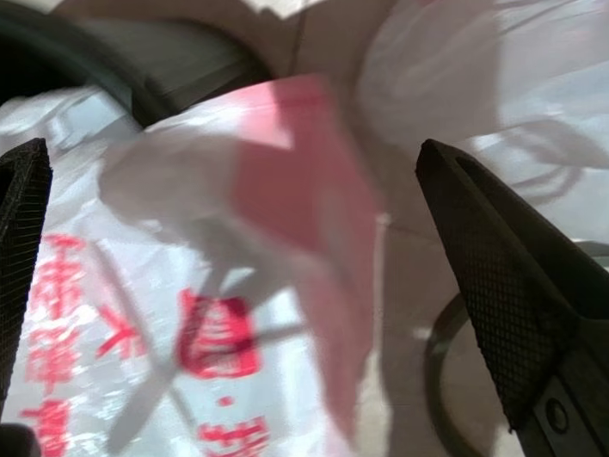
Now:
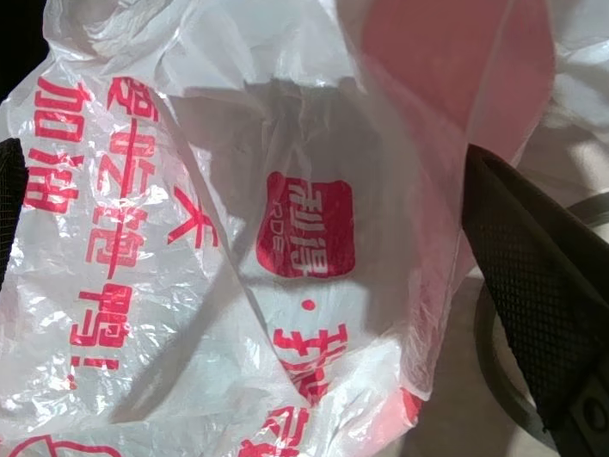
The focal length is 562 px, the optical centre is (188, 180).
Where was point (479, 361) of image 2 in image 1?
[437, 424]
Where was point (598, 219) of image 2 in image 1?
hidden
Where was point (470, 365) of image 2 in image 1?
[429, 429]
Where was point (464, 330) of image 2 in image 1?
[419, 395]
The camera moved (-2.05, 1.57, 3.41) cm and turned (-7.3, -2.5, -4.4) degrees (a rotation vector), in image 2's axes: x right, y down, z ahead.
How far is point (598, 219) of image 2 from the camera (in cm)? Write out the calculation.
Match in image 1: hidden, so can't triangulate
Depth by eye: about 38.4 cm
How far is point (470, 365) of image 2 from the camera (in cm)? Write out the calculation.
Match in image 1: (429, 429)
Lens distortion: small
Without the rotation = (429, 429) rotated by (7.3, 2.5, 4.4) degrees = (429, 369)
Shift in x = 429 - 470 = -41 px
Pixels from centre = 429 - 188 = 241 px
Depth = (focal length * move right - pixels from centre * move ahead) / shift = (562 * (-2.05) - 241 * 3.41) / (-41) = (-1152.1 - 821.81) / (-41) = -1973.91 / (-41) = 48.1 cm
